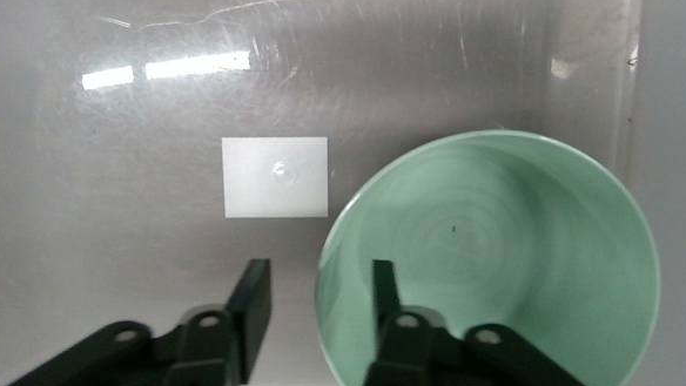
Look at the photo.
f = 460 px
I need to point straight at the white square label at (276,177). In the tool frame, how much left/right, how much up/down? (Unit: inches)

left: 0.8 inches / up: 1.5 inches

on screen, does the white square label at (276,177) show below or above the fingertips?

above

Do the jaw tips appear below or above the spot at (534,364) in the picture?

above

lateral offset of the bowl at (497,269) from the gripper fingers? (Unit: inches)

right: 3.1 inches

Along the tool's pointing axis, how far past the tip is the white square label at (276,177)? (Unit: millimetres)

40 millimetres

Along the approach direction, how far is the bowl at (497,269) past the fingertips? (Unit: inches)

1.7 inches

